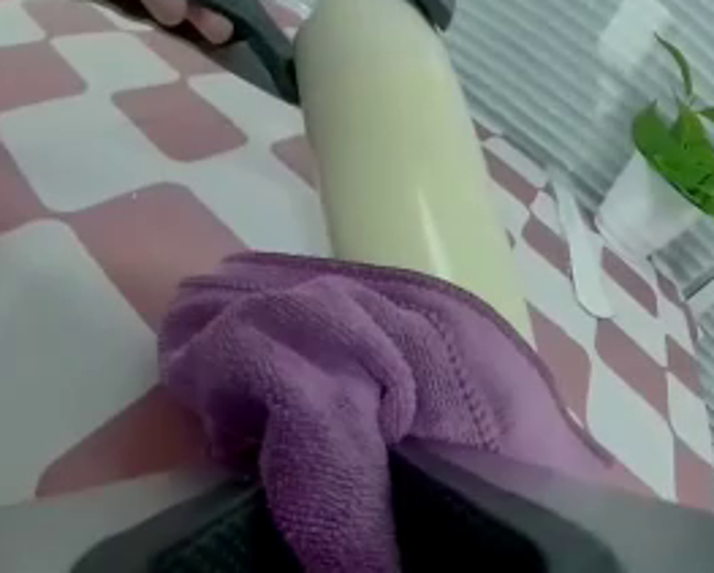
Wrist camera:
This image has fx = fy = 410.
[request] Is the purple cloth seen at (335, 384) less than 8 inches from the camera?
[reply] Yes
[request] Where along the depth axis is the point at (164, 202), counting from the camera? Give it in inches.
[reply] The point at (164, 202) sits about 7.5 inches away.
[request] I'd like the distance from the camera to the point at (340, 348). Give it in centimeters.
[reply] Around 10.0 centimeters.
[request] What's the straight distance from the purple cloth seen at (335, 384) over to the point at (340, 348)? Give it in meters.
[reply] 0.009 meters or so.
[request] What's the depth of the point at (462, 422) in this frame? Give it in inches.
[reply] 4.0 inches or so.
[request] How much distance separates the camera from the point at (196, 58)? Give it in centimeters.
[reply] It's 29.5 centimeters away.
